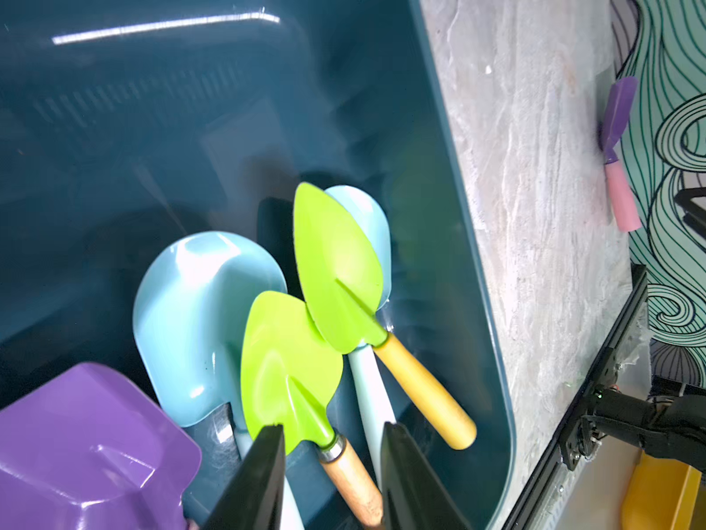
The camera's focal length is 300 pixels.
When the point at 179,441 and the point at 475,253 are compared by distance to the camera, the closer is the point at 179,441.
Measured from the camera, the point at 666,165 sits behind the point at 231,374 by 38.7 cm.
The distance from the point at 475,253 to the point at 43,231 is 20.1 cm.
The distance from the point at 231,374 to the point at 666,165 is 73.1 cm.
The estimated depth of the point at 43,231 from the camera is 11.1 cm.
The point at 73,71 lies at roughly 11.2 cm from the camera.
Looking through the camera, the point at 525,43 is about 30.9 cm away.
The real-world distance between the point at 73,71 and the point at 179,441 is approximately 15.8 cm.
